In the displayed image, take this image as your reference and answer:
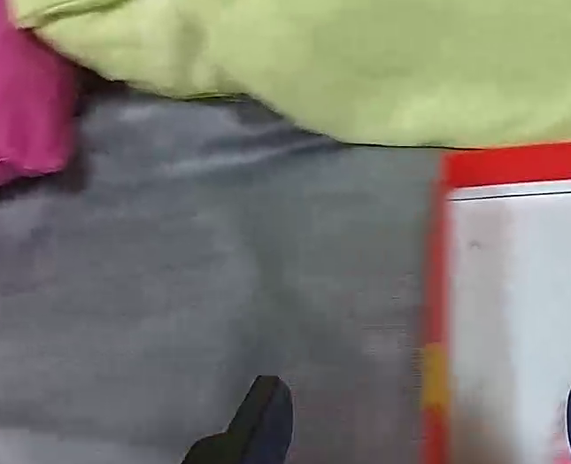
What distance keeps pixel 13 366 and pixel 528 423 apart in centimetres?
29.0

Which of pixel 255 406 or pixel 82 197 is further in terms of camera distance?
pixel 82 197

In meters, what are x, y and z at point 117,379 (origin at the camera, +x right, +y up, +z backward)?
(-0.090, -0.074, -0.267)

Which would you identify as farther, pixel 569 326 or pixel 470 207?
pixel 470 207

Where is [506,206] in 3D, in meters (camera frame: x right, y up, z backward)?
(0.112, 0.013, -0.261)

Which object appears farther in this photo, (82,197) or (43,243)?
(82,197)

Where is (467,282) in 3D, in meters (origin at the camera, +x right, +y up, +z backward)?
(0.082, -0.023, -0.235)

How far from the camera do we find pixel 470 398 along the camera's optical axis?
194 millimetres

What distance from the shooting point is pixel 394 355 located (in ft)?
0.751

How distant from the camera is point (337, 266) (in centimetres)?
27.8

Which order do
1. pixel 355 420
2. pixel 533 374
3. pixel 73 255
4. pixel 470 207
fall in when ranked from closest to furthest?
pixel 533 374, pixel 355 420, pixel 470 207, pixel 73 255

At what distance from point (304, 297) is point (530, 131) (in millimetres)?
165

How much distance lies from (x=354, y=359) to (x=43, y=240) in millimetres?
291

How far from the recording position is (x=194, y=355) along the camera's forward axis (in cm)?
26.3

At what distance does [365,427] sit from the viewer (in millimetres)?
208

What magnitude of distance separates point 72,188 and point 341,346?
1.036 ft

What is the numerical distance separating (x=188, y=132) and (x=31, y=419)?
0.242m

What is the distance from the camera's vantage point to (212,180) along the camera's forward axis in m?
0.387

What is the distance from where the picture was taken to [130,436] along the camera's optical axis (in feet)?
0.779

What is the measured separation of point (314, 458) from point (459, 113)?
214mm

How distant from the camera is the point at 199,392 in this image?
0.245m

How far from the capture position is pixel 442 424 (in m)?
0.177

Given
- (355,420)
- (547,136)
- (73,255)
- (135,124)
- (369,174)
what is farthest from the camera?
(135,124)
